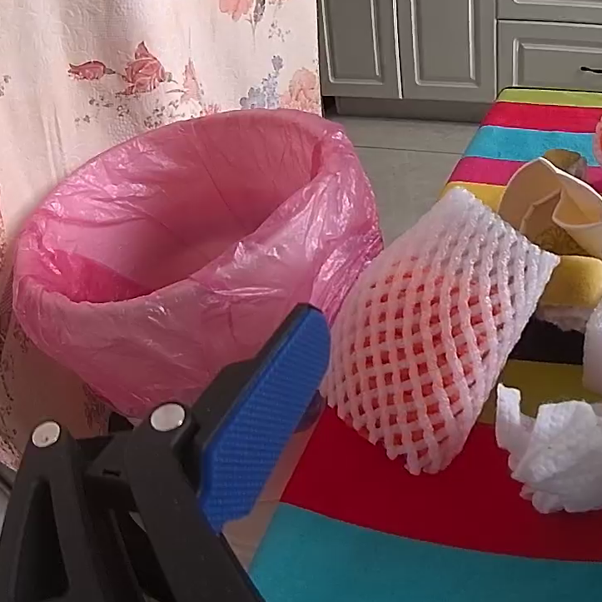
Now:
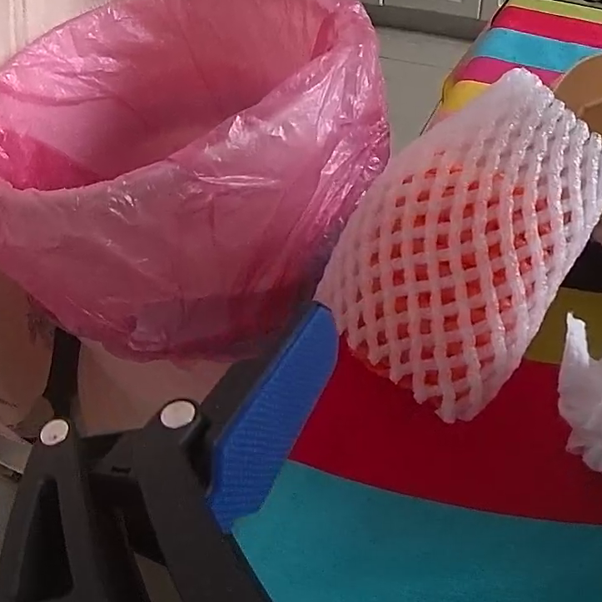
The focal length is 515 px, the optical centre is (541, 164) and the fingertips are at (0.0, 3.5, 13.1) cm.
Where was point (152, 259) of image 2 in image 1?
[186, 354]
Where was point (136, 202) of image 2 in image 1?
[168, 312]
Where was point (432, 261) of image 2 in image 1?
[392, 349]
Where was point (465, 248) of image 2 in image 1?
[415, 337]
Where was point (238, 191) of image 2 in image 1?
[248, 299]
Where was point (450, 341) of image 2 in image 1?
[409, 410]
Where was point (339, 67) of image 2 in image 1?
[320, 194]
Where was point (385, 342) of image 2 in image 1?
[364, 412]
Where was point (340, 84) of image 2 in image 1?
[324, 207]
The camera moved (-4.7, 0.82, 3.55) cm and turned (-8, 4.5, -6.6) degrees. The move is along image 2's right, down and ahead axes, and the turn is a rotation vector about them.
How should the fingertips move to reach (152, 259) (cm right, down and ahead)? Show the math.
In image 1: (186, 354)
Lens distortion: too large to triangulate
Depth ≈ 14.5 cm
Right of the camera ≈ -14.1 cm
Down from the camera ≈ 3.5 cm
Offset = (right, down, depth) − fingertips = (-14.1, 3.5, 14.5) − (0.0, 3.5, 13.1) = (-14.1, 0.0, 1.4) cm
Between the fingers? no
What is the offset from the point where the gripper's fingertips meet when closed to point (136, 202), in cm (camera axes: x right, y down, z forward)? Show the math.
In image 1: (168, 312)
Lens distortion: too large to triangulate
Depth ≈ 13.2 cm
Right of the camera ≈ -13.5 cm
Down from the camera ≈ 1.3 cm
Offset = (right, down, depth) − fingertips = (-13.5, 1.3, 13.2) − (0.0, 3.5, 13.1) = (-13.5, -2.2, 0.1) cm
Between the fingers? no
